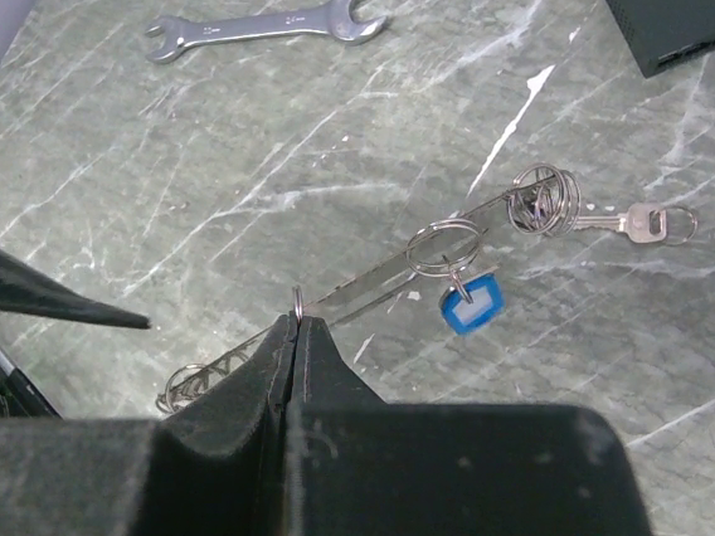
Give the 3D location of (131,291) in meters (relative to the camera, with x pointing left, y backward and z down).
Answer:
(0.189, -0.446, 0.019)

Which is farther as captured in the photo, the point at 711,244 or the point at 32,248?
the point at 32,248

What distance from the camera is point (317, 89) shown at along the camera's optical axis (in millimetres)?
419

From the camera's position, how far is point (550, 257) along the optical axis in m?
0.346

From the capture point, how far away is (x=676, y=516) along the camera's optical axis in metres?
0.305

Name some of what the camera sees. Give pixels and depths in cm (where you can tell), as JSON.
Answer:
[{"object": "keyring", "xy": [446, 248]}, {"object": "blue-tagged key", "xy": [472, 308]}, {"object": "plain silver key", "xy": [642, 223], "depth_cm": 33.0}, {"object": "wrench", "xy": [266, 24], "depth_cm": 43.9}]

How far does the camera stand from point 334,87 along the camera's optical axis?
415 millimetres

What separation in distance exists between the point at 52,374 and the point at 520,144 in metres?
0.422

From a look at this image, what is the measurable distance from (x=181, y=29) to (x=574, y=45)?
0.320m

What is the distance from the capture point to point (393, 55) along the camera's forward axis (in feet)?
1.321

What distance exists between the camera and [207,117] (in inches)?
17.70

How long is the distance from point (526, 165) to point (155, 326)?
30.5 cm

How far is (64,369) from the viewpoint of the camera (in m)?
0.457

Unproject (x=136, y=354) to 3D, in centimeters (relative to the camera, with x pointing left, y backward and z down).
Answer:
(18.0, -43.5, 7.0)

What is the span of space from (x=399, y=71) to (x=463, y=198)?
11.0cm

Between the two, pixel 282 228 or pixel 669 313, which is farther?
pixel 282 228

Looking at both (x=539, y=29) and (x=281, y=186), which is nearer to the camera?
(x=539, y=29)

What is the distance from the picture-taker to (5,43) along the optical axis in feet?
1.845
